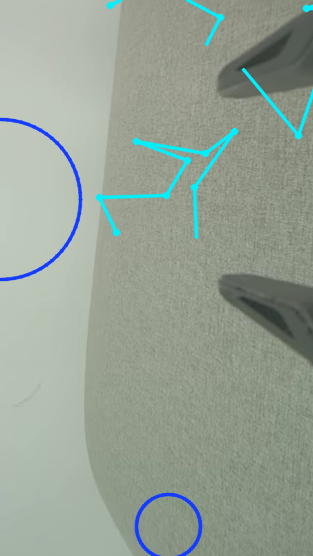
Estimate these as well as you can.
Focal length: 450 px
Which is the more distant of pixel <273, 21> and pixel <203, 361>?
pixel <203, 361>

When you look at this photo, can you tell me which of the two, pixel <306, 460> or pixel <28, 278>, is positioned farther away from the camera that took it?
pixel <28, 278>

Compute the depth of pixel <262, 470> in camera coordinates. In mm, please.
249 mm

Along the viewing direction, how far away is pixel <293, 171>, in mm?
210 mm

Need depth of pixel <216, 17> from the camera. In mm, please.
253 mm

